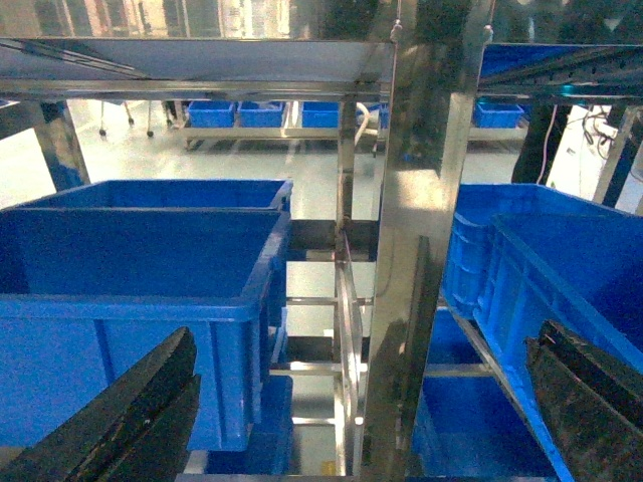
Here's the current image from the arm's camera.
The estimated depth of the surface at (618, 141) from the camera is 935 millimeters.
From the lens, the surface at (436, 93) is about 173 millimeters away.
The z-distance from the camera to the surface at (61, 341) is 351 millimeters.
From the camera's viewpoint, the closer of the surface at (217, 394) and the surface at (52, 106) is the surface at (217, 394).
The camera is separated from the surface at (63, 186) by 1001 millimeters.
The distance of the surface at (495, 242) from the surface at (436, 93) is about 426 millimeters.
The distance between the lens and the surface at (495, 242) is 554 millimeters.
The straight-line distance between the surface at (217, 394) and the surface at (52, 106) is 858 millimeters.
